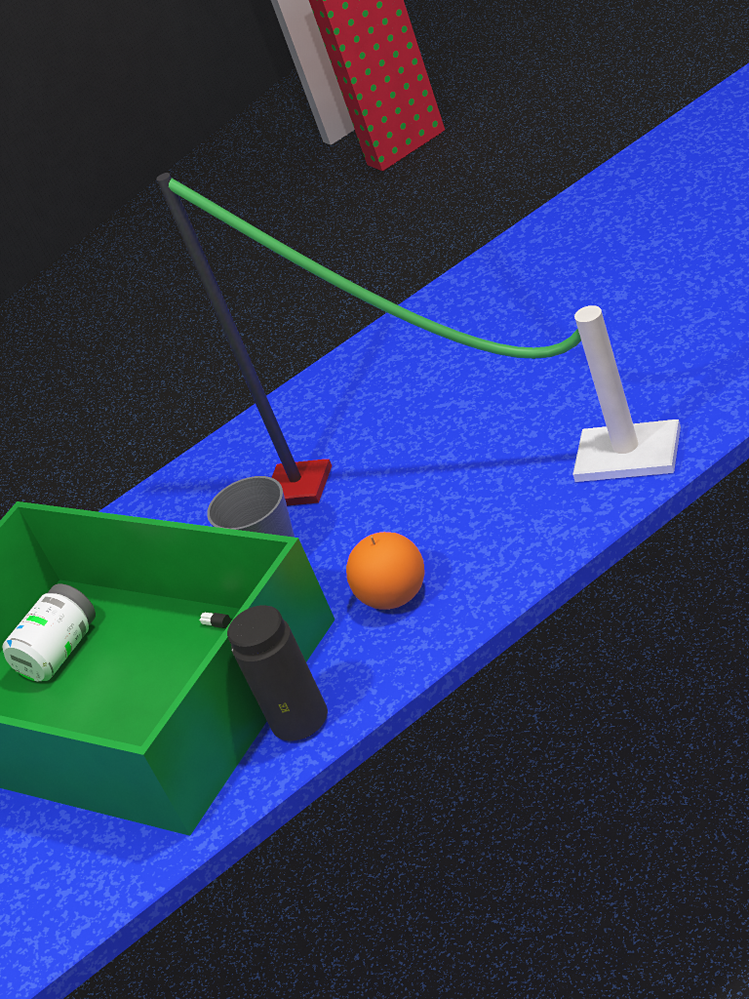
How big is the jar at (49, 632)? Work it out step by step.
Real size ≈ 11.0 cm
Edge pixels: (18, 671), (81, 593)
Apparent size = √((81 − 18)² + (671 − 593)²) = 100 px
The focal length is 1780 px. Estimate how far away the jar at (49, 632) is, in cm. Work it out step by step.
Depth = focal length × real size ÷ apparent size = 1780 × 11.0 ÷ 100 = 195.8 cm
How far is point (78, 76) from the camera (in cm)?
464.3
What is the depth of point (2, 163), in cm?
453.4
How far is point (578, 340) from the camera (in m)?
1.867
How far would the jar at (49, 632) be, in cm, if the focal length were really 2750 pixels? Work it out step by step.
Depth = focal length × real size ÷ apparent size = 2750 × 11.0 ÷ 100 = 302.5 cm
